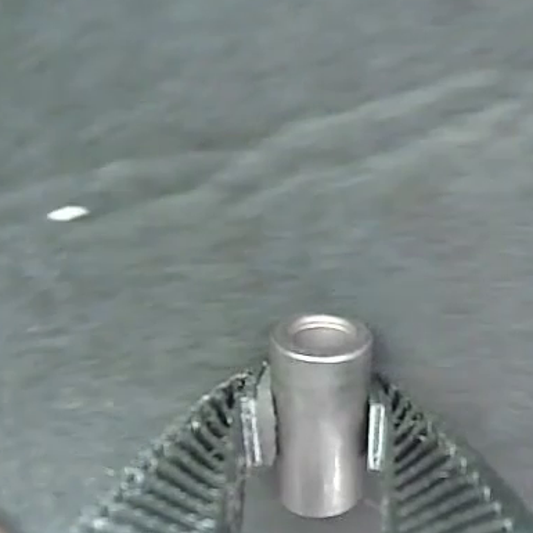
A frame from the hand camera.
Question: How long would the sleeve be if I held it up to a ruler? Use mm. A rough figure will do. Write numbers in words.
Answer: forty millimetres

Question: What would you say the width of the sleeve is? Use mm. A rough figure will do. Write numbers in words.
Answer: sixteen millimetres

